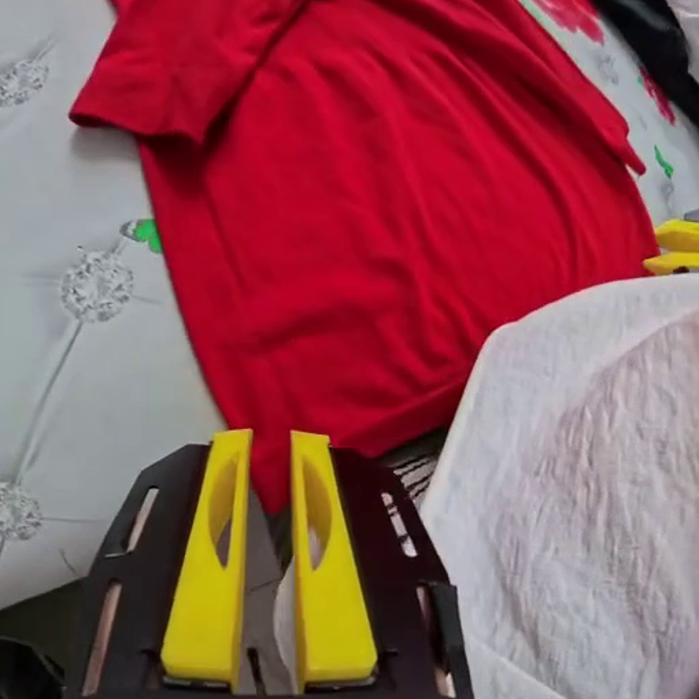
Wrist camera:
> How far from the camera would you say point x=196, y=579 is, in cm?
6 centimetres, roughly.
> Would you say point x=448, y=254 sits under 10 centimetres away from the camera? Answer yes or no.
no
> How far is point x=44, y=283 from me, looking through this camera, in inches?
About 5 inches from the camera.
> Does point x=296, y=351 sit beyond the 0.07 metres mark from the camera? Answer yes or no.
yes
